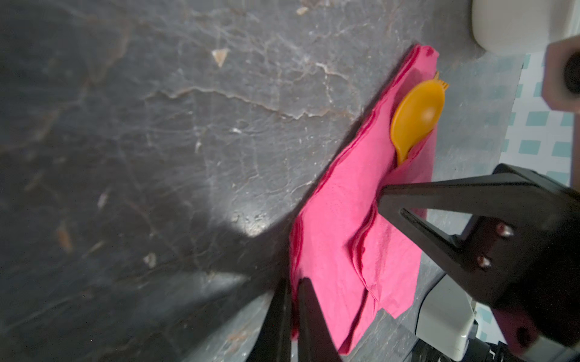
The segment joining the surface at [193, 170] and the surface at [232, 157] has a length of 1.4 cm.
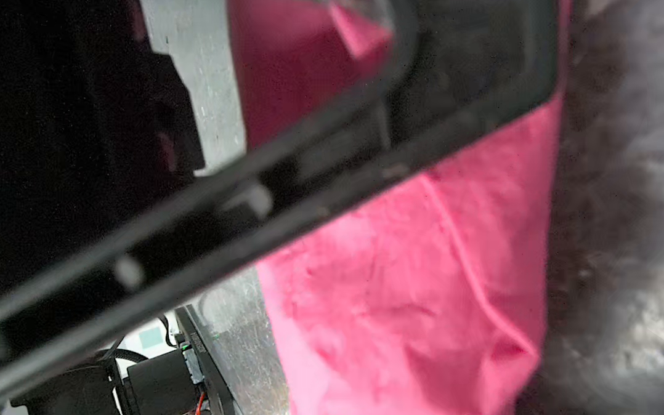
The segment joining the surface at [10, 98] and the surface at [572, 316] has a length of 7.7 cm.
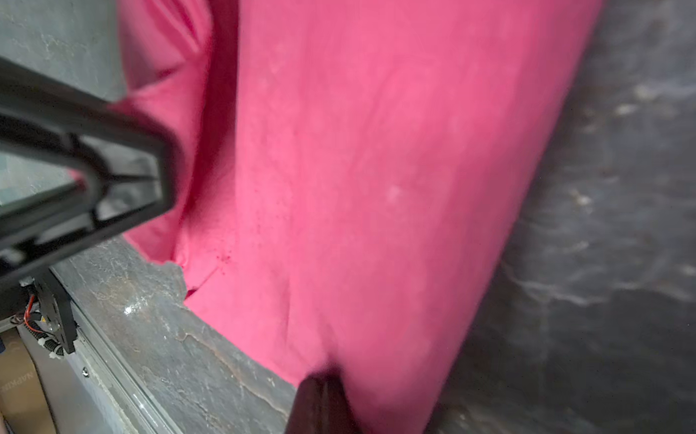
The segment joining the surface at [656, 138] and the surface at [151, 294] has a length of 18.8 cm.
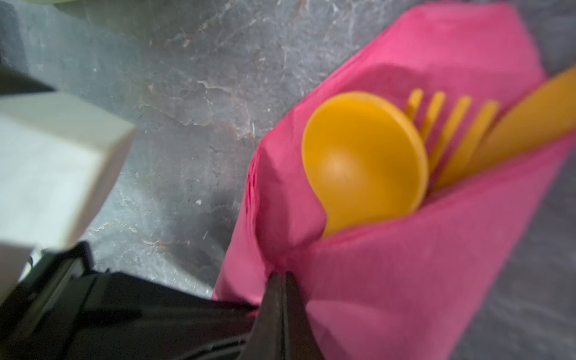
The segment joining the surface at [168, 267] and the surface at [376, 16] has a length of 19.7 cm.
